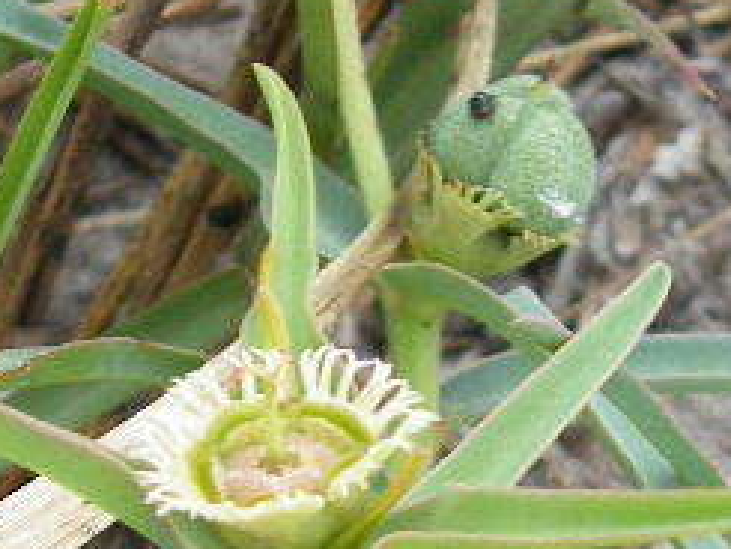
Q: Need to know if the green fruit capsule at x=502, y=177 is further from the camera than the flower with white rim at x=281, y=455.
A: Yes.
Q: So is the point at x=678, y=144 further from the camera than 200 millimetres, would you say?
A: Yes.
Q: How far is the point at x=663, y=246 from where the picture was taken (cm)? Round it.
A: 29 centimetres.
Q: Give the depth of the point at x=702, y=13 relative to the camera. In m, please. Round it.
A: 0.31 metres.
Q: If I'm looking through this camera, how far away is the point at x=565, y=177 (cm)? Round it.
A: 21 centimetres.
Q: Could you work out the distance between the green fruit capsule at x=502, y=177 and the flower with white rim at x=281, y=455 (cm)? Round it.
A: 4 centimetres.
